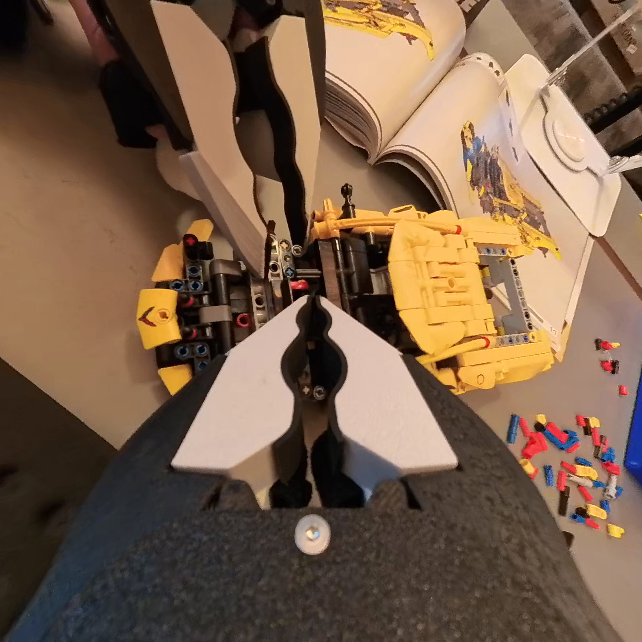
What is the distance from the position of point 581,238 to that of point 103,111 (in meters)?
0.471

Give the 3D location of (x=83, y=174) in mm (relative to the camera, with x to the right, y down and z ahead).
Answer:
(-126, -78, 159)

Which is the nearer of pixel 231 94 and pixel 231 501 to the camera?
pixel 231 501

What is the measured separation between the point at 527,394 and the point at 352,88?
0.281m

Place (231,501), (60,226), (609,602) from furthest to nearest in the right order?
1. (609,602)
2. (60,226)
3. (231,501)

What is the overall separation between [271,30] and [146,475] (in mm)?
168

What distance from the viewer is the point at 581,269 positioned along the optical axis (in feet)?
1.123

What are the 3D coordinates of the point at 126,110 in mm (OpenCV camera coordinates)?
(-78, -84, 121)

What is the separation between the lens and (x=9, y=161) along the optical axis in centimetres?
14.7

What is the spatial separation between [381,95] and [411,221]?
136 millimetres

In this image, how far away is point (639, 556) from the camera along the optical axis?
0.267 metres

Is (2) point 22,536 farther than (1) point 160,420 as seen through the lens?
Yes

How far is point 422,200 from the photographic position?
262mm

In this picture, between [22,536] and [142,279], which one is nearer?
[22,536]

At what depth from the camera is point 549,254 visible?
321 mm

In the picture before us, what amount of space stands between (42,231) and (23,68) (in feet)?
0.303

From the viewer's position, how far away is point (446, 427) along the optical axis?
0.072m

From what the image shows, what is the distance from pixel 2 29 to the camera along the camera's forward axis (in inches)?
6.03

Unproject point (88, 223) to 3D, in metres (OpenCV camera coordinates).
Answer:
(-0.121, -0.050, 0.154)

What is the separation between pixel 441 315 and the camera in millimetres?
146

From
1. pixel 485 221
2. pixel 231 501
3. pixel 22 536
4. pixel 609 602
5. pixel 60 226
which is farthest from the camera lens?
pixel 609 602

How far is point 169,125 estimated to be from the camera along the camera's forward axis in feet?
0.359

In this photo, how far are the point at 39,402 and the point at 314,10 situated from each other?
0.685 feet
